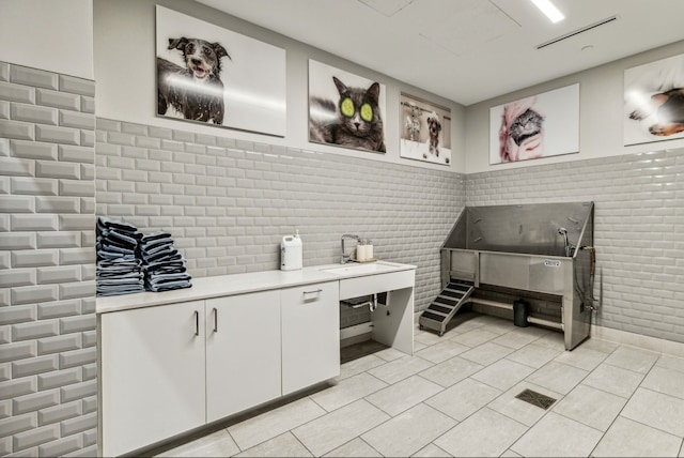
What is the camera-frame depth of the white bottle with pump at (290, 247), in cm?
303.1
